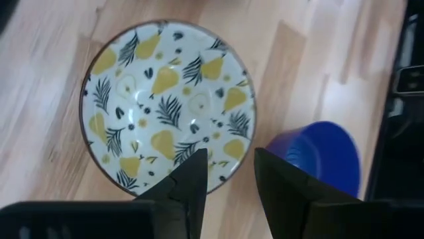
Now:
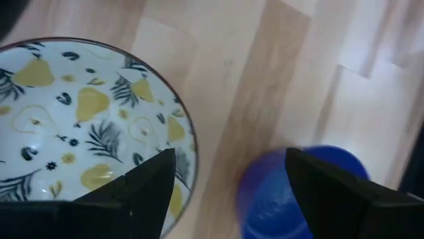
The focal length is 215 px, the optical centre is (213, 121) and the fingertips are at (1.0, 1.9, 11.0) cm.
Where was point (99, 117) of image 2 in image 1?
[168, 92]
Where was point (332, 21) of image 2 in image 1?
[320, 42]
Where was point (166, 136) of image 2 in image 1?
[222, 107]
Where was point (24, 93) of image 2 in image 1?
[131, 63]
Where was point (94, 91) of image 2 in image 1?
[170, 70]
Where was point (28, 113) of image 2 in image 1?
[125, 80]
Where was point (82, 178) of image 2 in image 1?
[151, 140]
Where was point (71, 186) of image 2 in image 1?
[144, 145]
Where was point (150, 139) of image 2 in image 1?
[205, 111]
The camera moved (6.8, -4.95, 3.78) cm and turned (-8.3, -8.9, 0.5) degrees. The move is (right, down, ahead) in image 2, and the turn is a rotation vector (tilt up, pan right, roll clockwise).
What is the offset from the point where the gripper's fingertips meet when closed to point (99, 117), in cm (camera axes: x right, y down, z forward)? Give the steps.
In image 1: (168, 92)
Lens distortion: small
Without the rotation = (168, 92) rotated by (8.3, 8.9, -0.5) degrees = (201, 61)
Disparity in x = 201 - 99 = 102 px
Pixels from centre = 201 - 213 = -12 px
Depth = (focal length * move right - pixels from centre * move ahead) / disparity = (215 * 6.8 - (-12) * 3.78) / 102 = (1462 - (-45.36)) / 102 = 1507.36 / 102 = 14.8 cm
Right of the camera = (x - centre x) * depth / focal length = (99 - 213) * 14.8 / 215 = -7.8 cm
Down from the camera = (y - centre y) * depth / focal length = (117 - 121) * 14.8 / 215 = -0.3 cm
Offset = (right, down, depth) - fingertips = (-7.8, -0.3, 14.8) - (1.0, 1.9, 11.0) = (-8.8, -2.2, 3.8) cm
Is that point where the fingertips would close? no
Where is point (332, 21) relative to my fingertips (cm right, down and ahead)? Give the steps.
In image 1: (320, 42)
Lens distortion: small
Without the rotation = (320, 42) rotated by (8.3, 8.9, -0.5) degrees = (375, -7)
Disparity in x = 375 - 332 = 43 px
Pixels from centre = 375 - 213 = 162 px
Depth = (focal length * move right - pixels from centre * move ahead) / disparity = (215 * 6.8 - 162 * 3.78) / 43 = (1462 - 612.36) / 43 = 849.64 / 43 = 19.8 cm
Right of the camera ≈ 11.2 cm
Down from the camera ≈ -9.3 cm
Offset = (right, down, depth) - fingertips = (11.2, -9.3, 19.8) - (1.0, 1.9, 11.0) = (10.2, -11.2, 8.8) cm
Is that point where the fingertips would close? no
